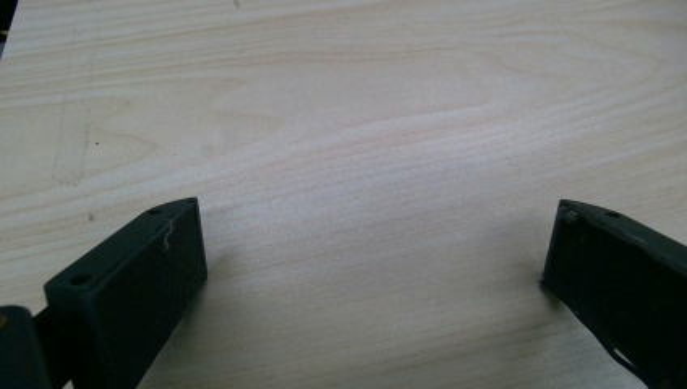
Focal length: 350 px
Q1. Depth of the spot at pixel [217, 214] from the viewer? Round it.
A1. 11 cm.

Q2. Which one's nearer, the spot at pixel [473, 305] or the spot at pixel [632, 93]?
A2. The spot at pixel [473, 305].

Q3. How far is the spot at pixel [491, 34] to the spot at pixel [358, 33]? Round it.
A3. 5 cm.

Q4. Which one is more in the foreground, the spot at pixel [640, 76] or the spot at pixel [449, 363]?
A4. The spot at pixel [449, 363].

